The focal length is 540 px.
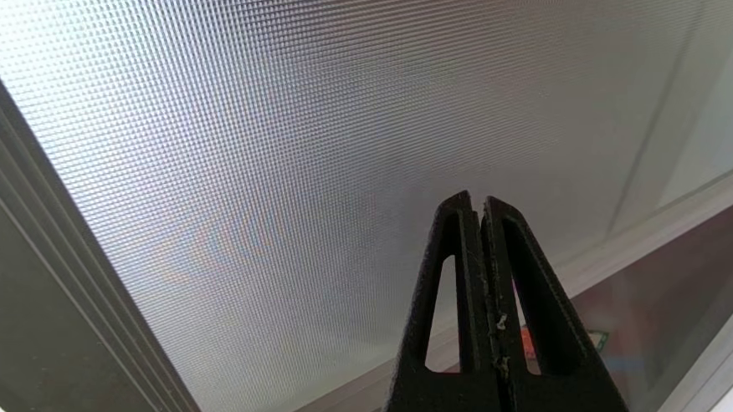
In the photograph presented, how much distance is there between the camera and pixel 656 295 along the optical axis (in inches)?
23.47

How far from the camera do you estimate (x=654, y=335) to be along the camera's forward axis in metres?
0.652

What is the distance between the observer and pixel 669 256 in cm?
54.9

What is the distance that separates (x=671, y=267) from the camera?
55.7 centimetres

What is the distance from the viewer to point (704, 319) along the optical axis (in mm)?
609

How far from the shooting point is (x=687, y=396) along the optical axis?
29.24 inches
